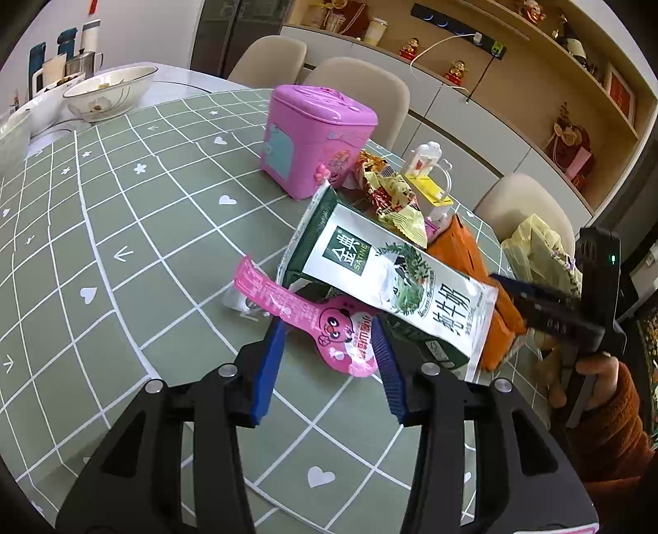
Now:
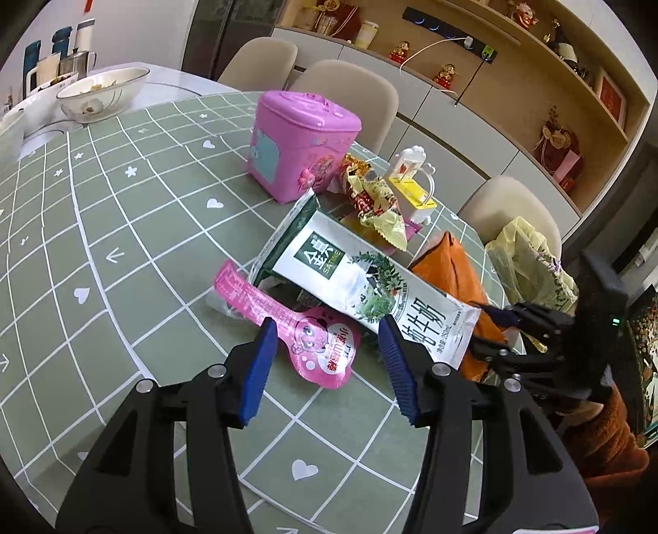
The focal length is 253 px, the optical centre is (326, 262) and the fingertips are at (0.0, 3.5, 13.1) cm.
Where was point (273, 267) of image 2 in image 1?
[303, 269]
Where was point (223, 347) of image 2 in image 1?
[234, 346]
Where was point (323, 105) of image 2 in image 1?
[338, 99]
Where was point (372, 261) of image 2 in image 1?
[399, 251]
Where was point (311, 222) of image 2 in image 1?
[334, 216]
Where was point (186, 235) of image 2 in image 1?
[197, 232]
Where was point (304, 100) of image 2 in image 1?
[319, 94]
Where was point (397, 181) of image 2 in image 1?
[413, 178]
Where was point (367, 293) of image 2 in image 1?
[399, 284]
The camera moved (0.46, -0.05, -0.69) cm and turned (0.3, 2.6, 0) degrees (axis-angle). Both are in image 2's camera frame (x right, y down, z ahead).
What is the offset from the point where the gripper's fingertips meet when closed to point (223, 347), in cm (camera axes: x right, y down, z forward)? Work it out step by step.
Same point in image 1: (234, 346)
Lens distortion: too large to triangulate
Depth by eye ≈ 13.4 cm
Right of the camera ≈ -6.1 cm
Down from the camera ≈ 5.0 cm
From the fingertips = (right, down, depth) - fingertips = (-6.1, 5.0, 13.4) - (0.0, 3.5, 13.1) = (-6.1, 1.5, 0.3) cm
If I closed now, would that point be between the fingertips? no
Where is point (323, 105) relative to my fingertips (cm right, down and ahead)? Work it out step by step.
Same point in image 1: (338, 99)
Lens distortion: too large to triangulate
Depth by eye ≈ 18.8 cm
Right of the camera ≈ -0.3 cm
Down from the camera ≈ -13.5 cm
From the fingertips = (right, down, depth) - fingertips = (-0.3, -13.5, 18.8) - (0.0, 3.5, 13.1) = (-0.3, -17.0, 5.7) cm
If I closed now, would that point be between the fingertips? no
